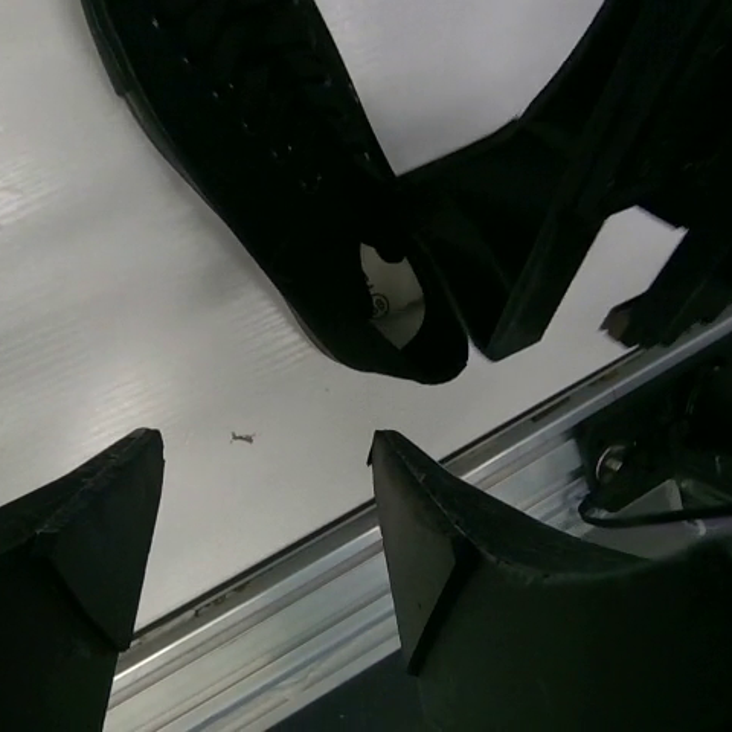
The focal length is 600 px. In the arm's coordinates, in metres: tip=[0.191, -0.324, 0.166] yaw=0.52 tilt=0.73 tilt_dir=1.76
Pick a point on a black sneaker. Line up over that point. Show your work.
Black sneaker: pixel (235, 84)
Going straight down, the gripper lands at: (189, 346)
Offset right in the image ≈ 0.019 m
Offset up in the image ≈ 0.114 m
Image right, in the arm's axes = (cos(yaw), sin(yaw)) = (cos(0.52), sin(0.52)) = (0.868, 0.497)
Image up, in the arm's axes = (-sin(yaw), cos(yaw)) = (-0.497, 0.868)
Move = offset right × image right + offset up × image up = 0.019 × (0.868, 0.497) + 0.114 × (-0.497, 0.868) = (-0.040, 0.108) m
Goal = tip + move = (0.191, -0.324) + (-0.040, 0.108) = (0.151, -0.216) m
Length of the move = √((-0.040)² + 0.108²) = 0.115 m
Already lined up (within 0.02 m)? 0.115 ≥ 0.02, so no
